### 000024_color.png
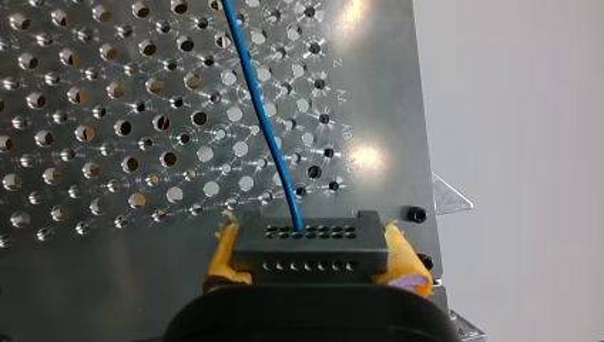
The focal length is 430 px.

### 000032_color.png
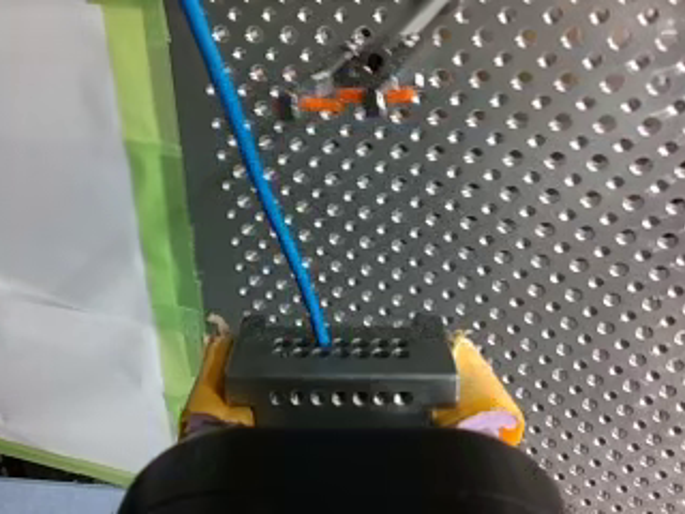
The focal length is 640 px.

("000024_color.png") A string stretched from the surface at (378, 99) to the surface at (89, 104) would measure 16 cm.
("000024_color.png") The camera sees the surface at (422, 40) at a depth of 27 cm.
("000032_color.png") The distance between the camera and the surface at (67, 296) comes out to 52 cm.
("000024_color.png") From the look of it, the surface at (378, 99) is 25 cm from the camera.
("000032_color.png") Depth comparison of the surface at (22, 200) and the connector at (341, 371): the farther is the surface at (22, 200).
